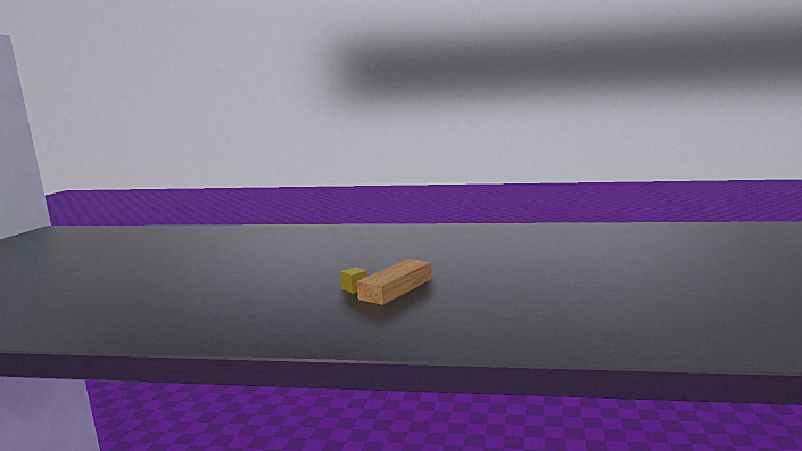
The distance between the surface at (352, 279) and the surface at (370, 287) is 42 millimetres.
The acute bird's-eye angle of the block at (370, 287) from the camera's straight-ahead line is 38 degrees.
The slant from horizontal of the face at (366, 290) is 90 degrees.
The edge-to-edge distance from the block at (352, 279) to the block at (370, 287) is 14 millimetres.
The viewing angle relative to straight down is 76 degrees.
